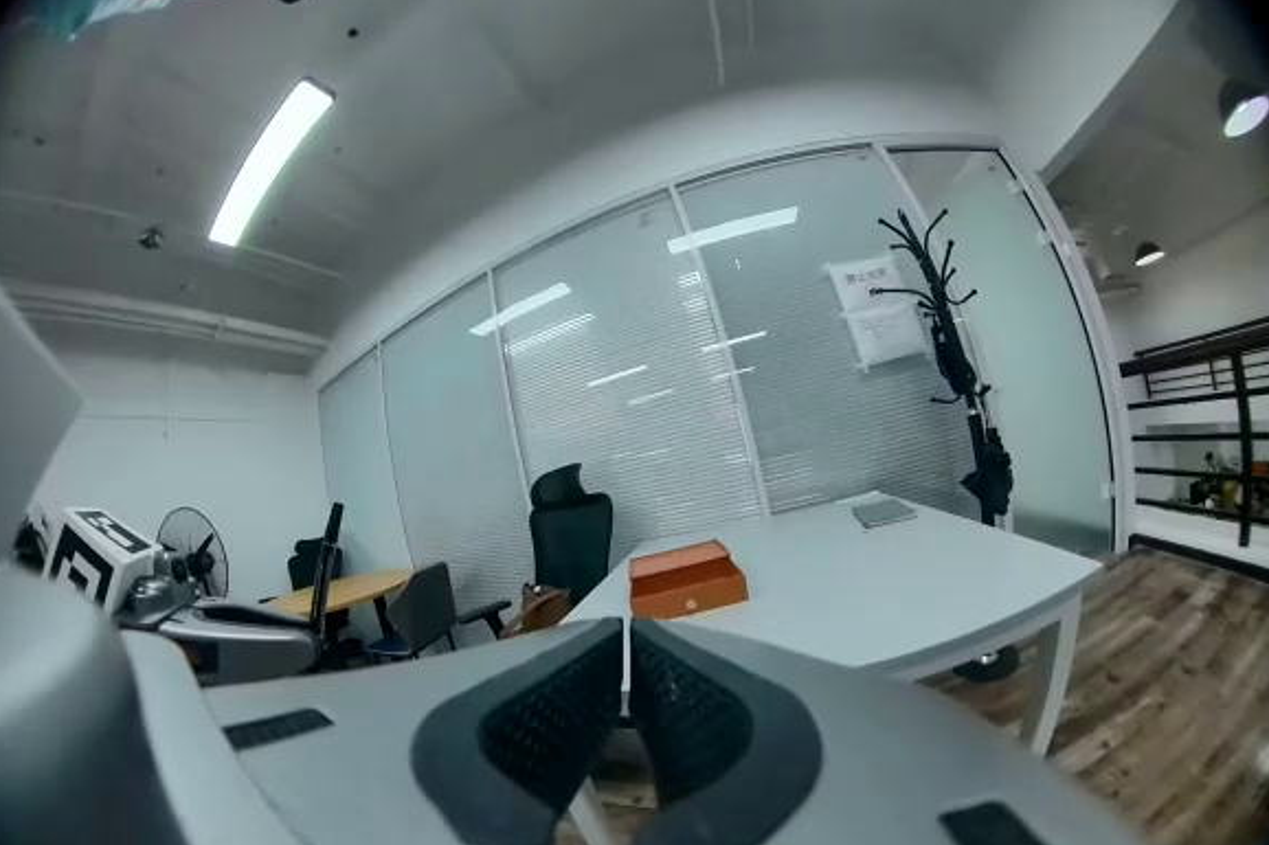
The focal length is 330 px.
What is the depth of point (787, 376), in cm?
129.6
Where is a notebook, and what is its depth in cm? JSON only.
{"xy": [874, 514], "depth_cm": 85.2}
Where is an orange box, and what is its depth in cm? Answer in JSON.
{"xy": [703, 587], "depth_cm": 62.0}
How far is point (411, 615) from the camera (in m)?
1.370
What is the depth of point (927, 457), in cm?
110.3
